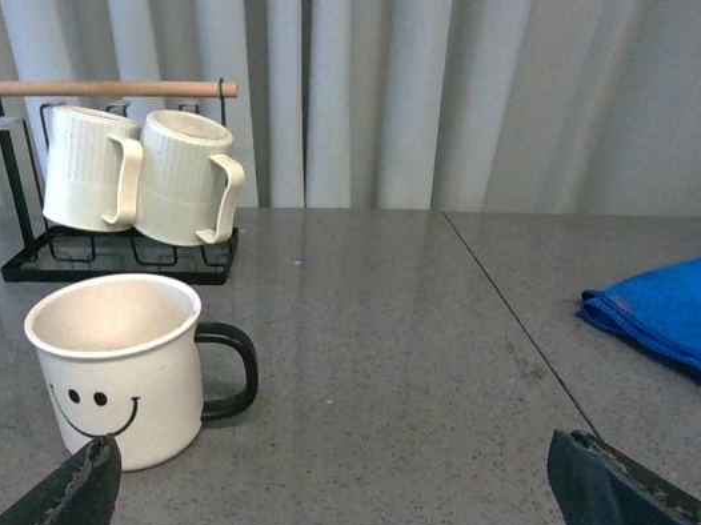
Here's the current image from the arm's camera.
How wide must the gripper open to fit around the cup, in inches? Number only. 4.2
which one closer to camera, the cup or the blue cloth? cup
